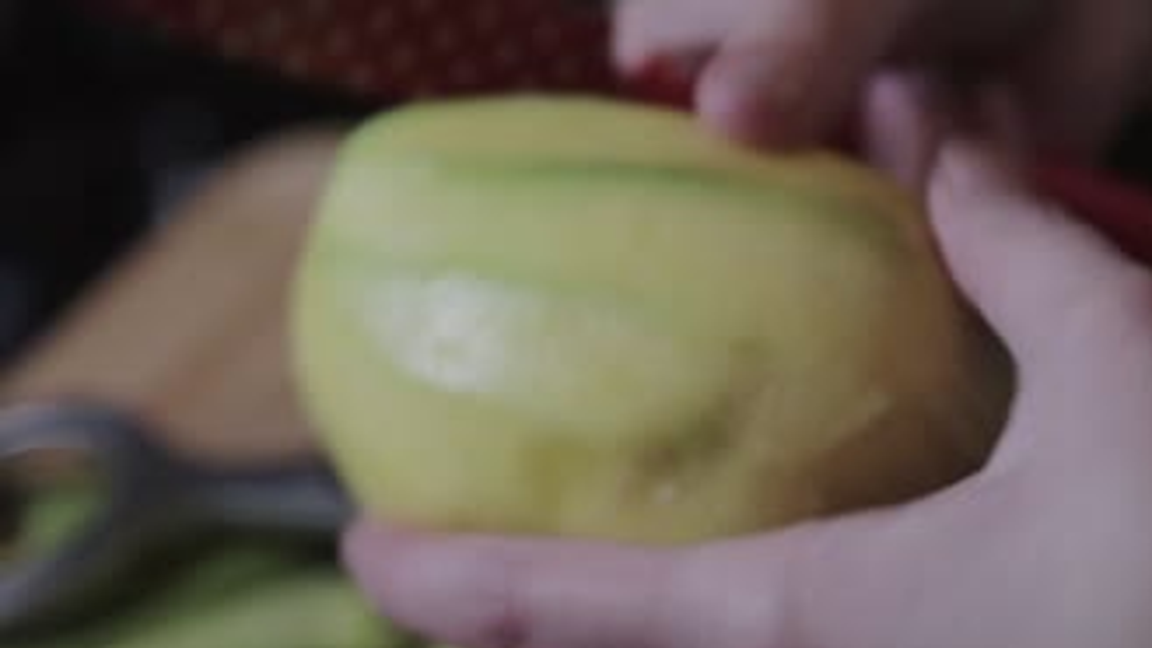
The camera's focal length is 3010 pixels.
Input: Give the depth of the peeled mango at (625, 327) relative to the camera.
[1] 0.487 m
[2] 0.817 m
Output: 1
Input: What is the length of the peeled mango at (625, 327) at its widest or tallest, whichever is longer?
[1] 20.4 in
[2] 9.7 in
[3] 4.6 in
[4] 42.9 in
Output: 3
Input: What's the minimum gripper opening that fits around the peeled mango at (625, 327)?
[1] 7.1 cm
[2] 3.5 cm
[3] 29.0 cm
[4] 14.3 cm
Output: 1
